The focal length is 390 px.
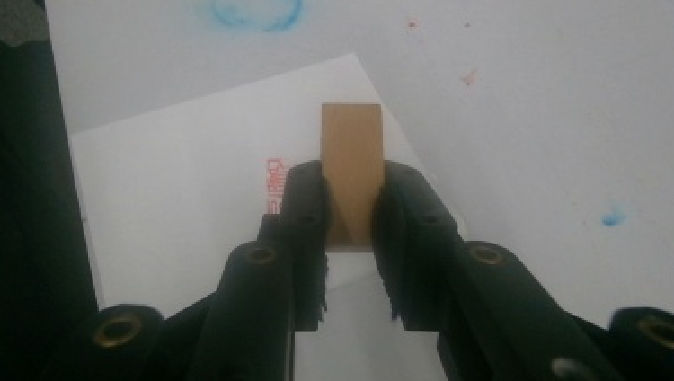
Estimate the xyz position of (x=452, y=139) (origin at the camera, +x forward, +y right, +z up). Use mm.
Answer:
(192, 56, 25)

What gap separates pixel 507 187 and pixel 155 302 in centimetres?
16.3

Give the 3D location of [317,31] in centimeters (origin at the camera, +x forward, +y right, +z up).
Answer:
(20.5, -1.1, 8.4)

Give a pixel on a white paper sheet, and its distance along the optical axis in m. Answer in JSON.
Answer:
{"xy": [182, 211], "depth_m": 0.165}

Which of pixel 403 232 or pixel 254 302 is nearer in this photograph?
pixel 254 302

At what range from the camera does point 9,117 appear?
190 millimetres

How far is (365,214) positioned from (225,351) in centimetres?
5.4

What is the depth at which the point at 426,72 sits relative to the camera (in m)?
0.203

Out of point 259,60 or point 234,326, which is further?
point 259,60

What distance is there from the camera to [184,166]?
0.172m

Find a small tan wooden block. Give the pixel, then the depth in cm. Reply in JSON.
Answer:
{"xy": [351, 148], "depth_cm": 9.8}

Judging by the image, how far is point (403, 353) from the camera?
0.518 feet

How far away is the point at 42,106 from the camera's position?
184 millimetres

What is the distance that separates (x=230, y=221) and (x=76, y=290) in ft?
0.218

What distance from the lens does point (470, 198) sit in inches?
7.21

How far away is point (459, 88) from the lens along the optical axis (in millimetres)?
202

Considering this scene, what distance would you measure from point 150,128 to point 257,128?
4.9 centimetres

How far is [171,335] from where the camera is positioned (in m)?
0.062

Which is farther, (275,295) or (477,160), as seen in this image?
(477,160)
